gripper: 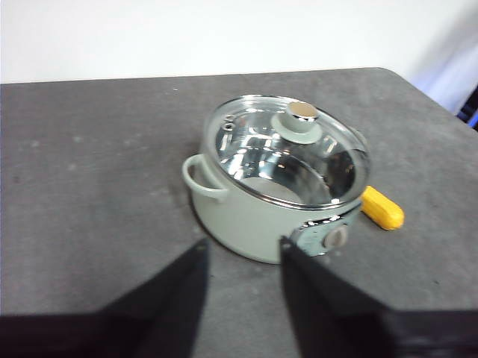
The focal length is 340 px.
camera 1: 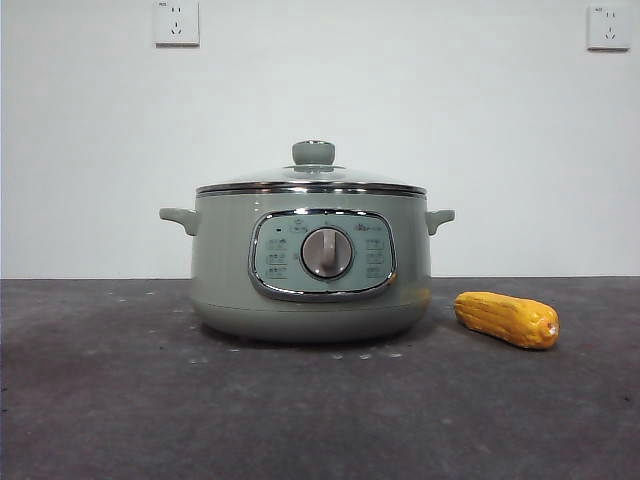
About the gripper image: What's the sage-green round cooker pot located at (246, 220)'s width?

21.5 cm

